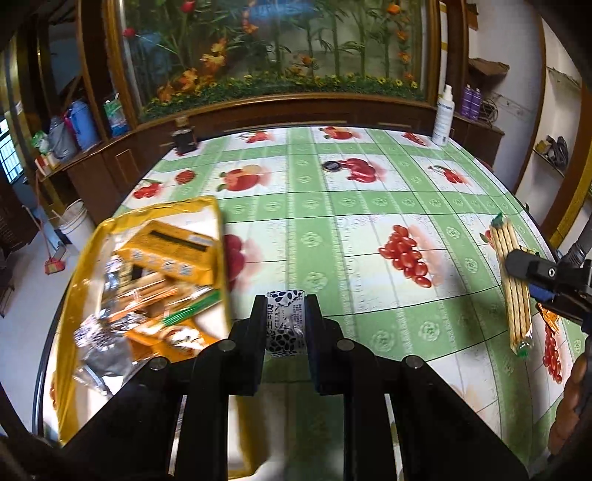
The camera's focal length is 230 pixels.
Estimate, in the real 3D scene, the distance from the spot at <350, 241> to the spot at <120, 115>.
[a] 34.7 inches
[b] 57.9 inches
b
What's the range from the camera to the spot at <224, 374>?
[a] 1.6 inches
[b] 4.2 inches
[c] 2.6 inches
c
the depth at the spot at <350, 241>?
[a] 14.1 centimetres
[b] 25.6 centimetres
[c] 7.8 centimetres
b
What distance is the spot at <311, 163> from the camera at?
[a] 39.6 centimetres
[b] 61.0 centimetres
a
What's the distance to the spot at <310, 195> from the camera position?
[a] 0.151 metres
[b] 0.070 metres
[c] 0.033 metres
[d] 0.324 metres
d
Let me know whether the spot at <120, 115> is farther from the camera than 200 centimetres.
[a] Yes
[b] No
b
